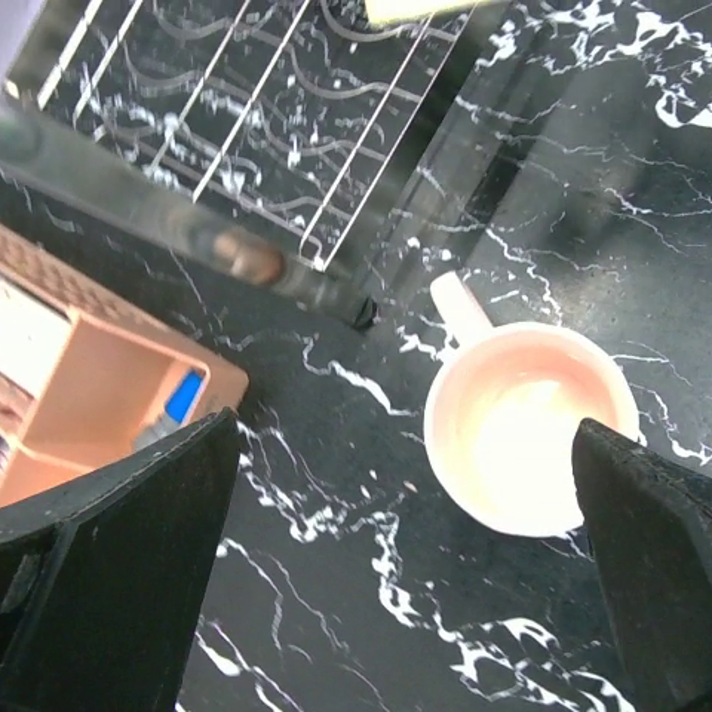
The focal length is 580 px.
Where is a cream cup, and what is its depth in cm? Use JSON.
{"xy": [511, 396], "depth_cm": 32.9}
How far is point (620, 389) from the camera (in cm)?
23.3
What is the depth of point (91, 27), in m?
0.466
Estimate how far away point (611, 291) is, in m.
0.321
